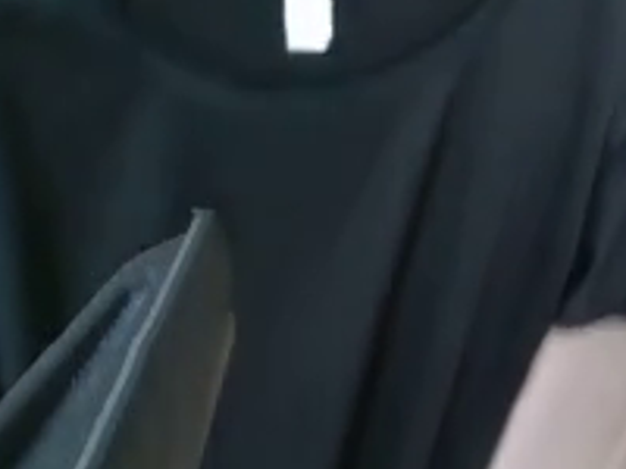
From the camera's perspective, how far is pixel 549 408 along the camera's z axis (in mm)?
839

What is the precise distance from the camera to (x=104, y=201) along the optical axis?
0.668 meters

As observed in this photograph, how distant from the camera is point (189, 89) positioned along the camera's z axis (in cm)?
62.7

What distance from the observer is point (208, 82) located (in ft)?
2.069

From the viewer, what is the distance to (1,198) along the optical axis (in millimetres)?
654

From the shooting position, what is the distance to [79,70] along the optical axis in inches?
23.97

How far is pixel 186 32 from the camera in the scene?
60.7cm
